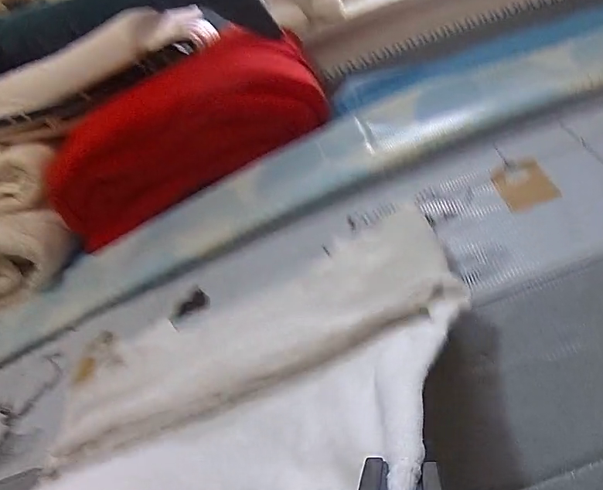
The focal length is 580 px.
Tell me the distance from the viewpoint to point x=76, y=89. 111.7 centimeters or so.
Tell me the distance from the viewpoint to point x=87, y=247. 117.5 centimeters or so.
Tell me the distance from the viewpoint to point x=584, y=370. 35.9 centimeters or so.
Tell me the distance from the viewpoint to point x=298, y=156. 100.0 centimeters or so.
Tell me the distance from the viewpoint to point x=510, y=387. 38.0 centimeters or so.
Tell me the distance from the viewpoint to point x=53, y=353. 86.5 centimeters or so.
